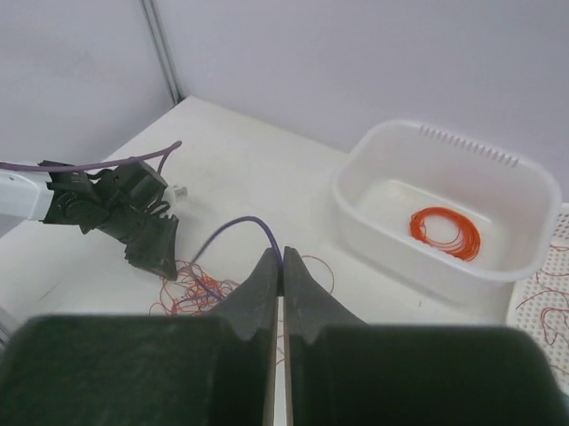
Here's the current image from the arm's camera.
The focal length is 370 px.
Which is nearer to the camera, would you say: point (501,317) or point (187,213)? Point (501,317)
I want the one farther from the camera, point (162,244) or point (179,245). Point (179,245)
What distance is point (331,57) from the camera at? 29.0 inches
Estimate the distance between the camera and point (487,284). 21.3 inches
What is the depth value of point (456,106)? 26.1 inches
